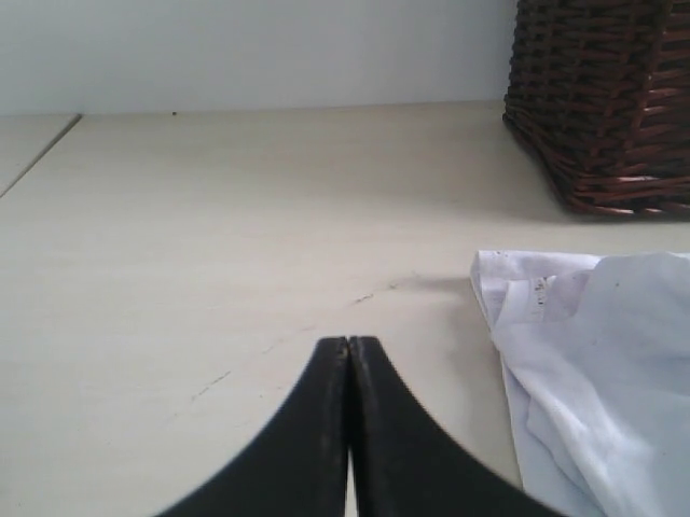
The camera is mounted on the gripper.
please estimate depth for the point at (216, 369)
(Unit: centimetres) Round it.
~32 cm
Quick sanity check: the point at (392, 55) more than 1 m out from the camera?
no
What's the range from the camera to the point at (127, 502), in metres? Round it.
~0.25 m
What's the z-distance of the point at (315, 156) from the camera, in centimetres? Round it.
~56 cm
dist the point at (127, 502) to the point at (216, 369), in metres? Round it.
~0.08 m
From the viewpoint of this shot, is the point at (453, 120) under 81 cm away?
yes
